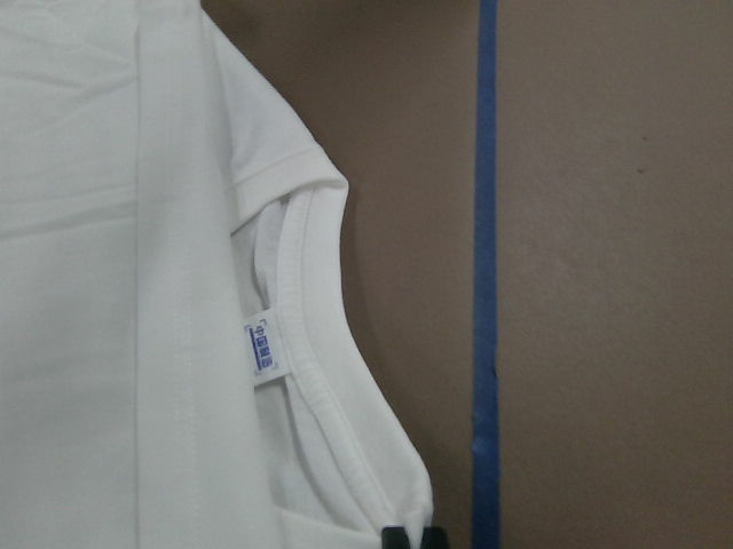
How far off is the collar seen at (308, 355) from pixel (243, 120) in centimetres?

13.0 centimeters

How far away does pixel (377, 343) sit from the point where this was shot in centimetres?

22.2 centimeters

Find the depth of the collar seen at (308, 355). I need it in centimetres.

21.4 centimeters

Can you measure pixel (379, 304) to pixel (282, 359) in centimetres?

4.8 centimeters

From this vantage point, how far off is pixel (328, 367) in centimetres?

21.1 centimeters

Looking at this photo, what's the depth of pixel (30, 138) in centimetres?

29.1 centimeters

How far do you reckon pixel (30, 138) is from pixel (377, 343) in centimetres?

22.7 centimeters

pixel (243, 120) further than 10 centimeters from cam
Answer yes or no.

Yes

